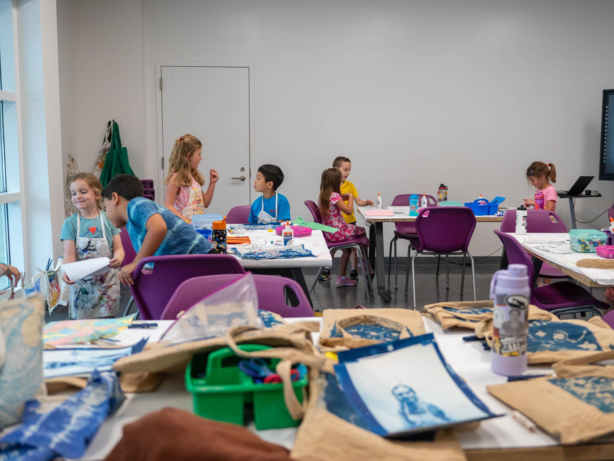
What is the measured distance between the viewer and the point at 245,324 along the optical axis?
1.17 m

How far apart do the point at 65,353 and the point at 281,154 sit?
490 cm

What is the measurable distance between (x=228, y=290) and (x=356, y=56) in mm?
5210

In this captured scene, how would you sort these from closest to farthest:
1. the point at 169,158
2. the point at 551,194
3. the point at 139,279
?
the point at 139,279
the point at 169,158
the point at 551,194

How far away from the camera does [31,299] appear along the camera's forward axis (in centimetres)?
99

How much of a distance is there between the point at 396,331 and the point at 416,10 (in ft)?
17.7

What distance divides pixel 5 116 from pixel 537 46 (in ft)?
17.5

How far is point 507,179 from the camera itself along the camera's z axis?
6.07 metres

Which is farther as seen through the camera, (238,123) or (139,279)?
(238,123)

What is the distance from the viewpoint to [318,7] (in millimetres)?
5858

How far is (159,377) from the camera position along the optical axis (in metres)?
1.11

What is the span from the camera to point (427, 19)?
5.90 m

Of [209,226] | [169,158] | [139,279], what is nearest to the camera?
[139,279]

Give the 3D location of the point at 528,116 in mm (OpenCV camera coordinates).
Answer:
(2538, -1304, 6004)

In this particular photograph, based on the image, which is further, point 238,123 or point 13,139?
point 238,123

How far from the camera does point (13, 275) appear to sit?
229 centimetres

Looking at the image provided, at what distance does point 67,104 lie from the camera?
540 centimetres

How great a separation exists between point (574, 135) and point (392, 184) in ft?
7.06

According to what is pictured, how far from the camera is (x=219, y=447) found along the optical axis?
772 millimetres

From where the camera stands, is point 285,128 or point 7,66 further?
point 285,128

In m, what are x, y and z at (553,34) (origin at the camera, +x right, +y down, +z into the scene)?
(2.78, -2.20, 5.91)

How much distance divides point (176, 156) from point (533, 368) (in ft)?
11.1

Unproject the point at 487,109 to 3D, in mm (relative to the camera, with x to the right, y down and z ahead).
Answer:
(2058, -1376, 6004)
